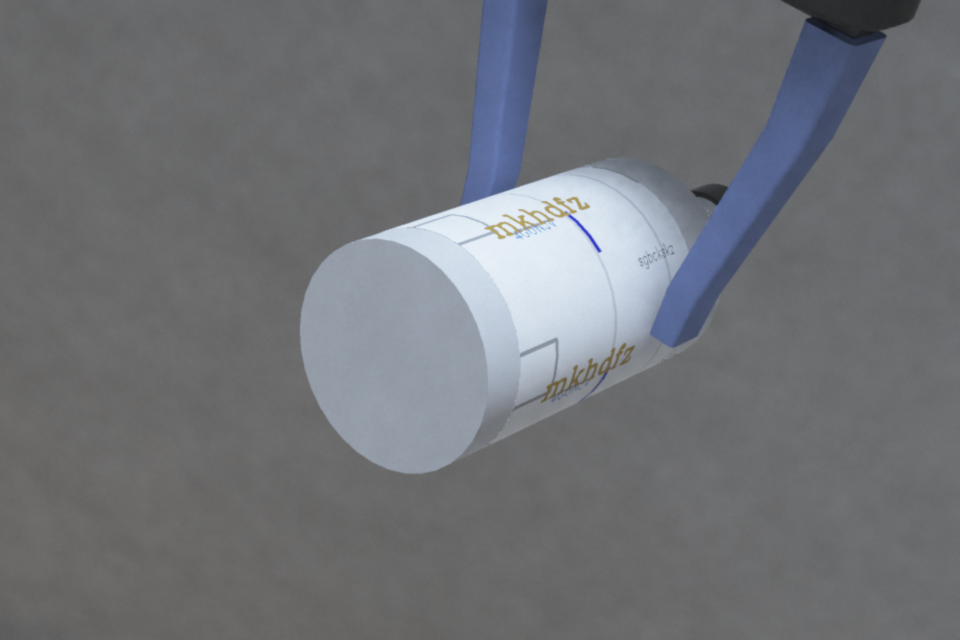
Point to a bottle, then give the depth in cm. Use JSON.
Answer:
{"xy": [497, 310], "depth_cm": 55.9}

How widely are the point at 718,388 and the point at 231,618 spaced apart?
0.585 meters

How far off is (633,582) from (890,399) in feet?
0.935

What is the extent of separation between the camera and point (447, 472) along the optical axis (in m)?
1.236

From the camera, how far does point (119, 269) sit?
3.982 feet

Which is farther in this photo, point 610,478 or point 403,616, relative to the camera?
point 403,616

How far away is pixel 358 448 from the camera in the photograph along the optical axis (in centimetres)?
59.0

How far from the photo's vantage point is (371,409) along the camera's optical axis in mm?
583

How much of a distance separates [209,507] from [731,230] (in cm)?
86.3

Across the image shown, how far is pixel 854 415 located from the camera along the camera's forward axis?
1.033 m

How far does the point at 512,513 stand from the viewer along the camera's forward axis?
124.1cm

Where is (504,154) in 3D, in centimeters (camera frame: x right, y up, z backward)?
(0.8, 5.2, -64.1)

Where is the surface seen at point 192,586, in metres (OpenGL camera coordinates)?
(-0.213, -0.198, -1.506)

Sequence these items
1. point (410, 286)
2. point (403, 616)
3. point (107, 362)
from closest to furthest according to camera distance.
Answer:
point (410, 286) < point (107, 362) < point (403, 616)

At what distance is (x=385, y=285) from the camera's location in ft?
1.865

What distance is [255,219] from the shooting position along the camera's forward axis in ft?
3.666

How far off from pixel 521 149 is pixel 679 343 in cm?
8.4

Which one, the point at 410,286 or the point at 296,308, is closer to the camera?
the point at 410,286
